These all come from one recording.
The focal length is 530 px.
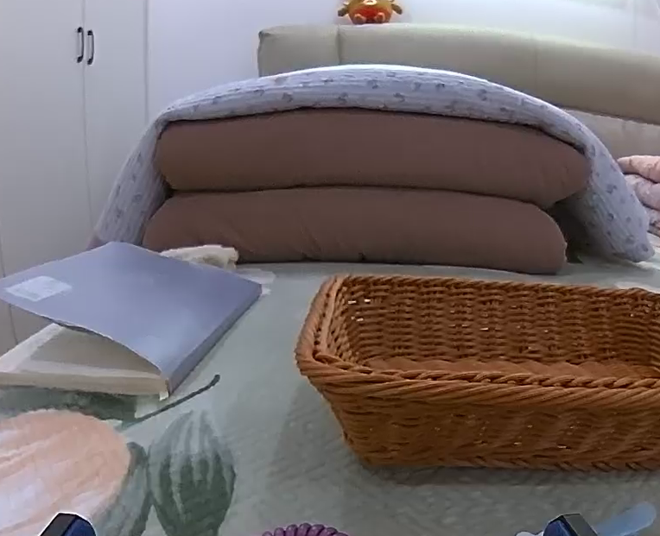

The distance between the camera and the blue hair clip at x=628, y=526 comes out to 0.185 m.
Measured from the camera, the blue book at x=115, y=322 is 0.373 m away.
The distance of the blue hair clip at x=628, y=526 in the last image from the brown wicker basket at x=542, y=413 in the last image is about 0.067 m.
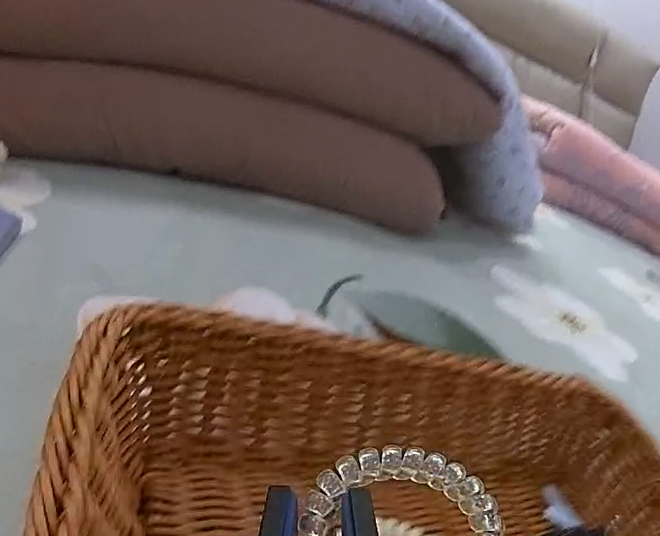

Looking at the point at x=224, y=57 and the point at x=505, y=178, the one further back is the point at x=505, y=178.
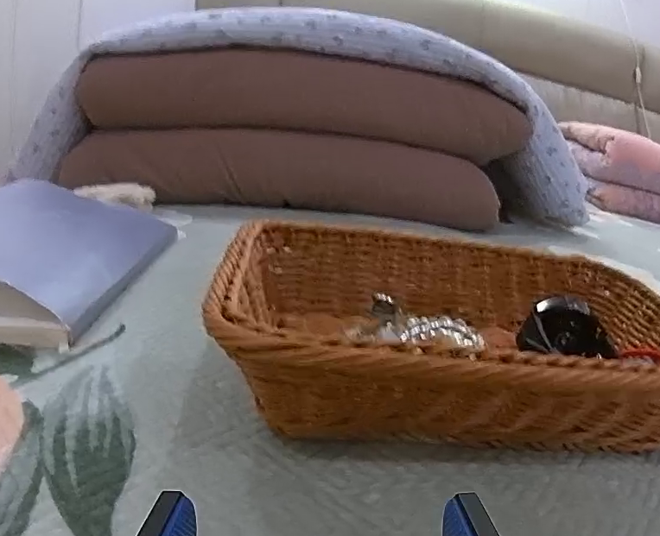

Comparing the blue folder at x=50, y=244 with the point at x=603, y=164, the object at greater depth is the point at x=603, y=164.
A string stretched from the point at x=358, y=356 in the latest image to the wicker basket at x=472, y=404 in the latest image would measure 0.064 m.
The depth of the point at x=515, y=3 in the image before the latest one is 1.524 m.
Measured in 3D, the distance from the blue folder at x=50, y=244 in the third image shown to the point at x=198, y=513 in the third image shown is 0.271 m.
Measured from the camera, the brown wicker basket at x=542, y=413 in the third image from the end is 0.226 m away.
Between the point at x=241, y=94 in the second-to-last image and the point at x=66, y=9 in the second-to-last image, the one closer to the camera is the point at x=66, y=9 in the second-to-last image.
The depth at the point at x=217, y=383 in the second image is 0.213 m.
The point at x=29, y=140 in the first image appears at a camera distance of 1.332 m.
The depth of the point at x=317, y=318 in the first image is 0.299 m.
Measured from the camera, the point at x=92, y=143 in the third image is 0.683 m away.
